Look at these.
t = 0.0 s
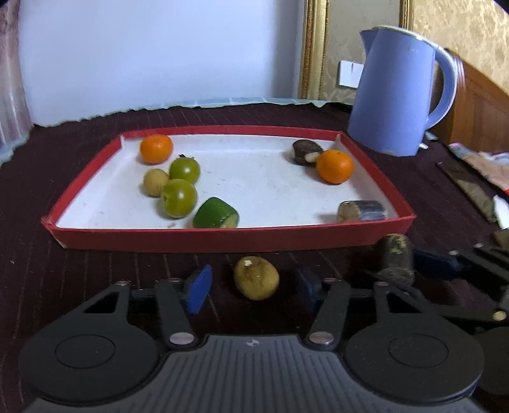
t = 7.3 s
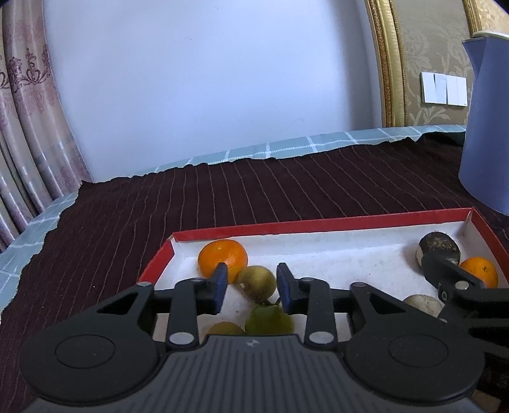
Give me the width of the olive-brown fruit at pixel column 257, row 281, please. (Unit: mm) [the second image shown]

around 32 mm

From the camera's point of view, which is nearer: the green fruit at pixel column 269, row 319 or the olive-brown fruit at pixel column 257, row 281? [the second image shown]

the green fruit

